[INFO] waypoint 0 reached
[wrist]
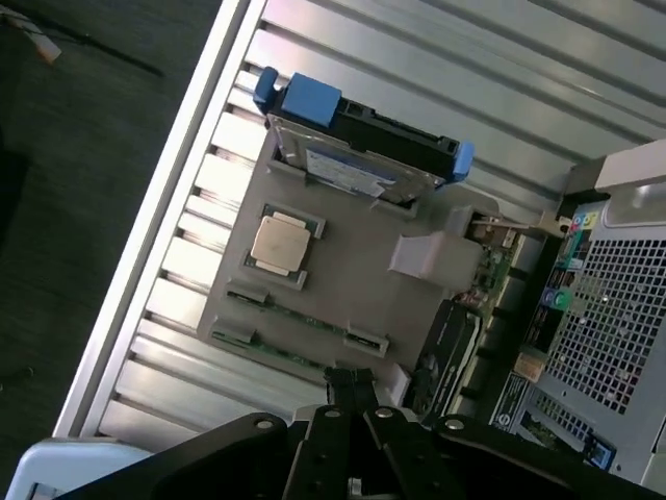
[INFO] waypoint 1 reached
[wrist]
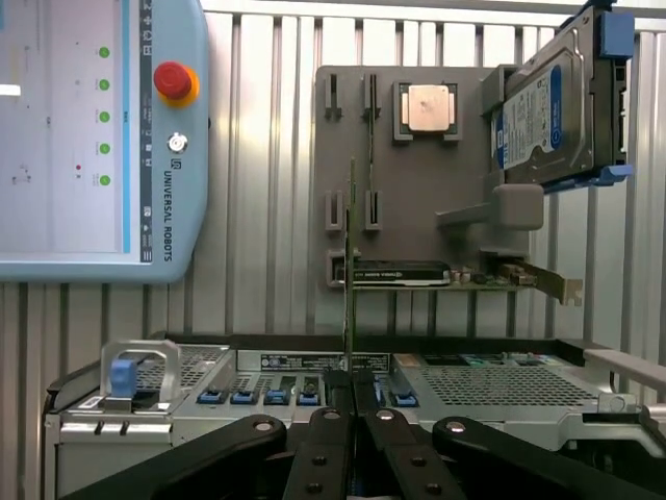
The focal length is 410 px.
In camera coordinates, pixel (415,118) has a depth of 14.9 inches.
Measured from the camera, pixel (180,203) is 14.2 inches away.
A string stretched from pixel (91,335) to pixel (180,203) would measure 6.5 inches.
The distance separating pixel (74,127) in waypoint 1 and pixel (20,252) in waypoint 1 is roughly 4.8 inches.
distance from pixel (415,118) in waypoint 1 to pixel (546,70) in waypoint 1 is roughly 4.5 inches
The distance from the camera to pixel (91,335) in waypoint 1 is 15.6 inches.
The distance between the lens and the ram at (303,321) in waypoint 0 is 13.9 inches.
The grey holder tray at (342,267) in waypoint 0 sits 14.3 inches from the camera.
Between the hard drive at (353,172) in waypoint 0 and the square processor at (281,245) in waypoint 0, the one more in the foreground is the hard drive.
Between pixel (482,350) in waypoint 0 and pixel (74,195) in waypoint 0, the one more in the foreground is pixel (482,350) in waypoint 0.
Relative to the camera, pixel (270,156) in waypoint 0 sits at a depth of 12.7 inches.
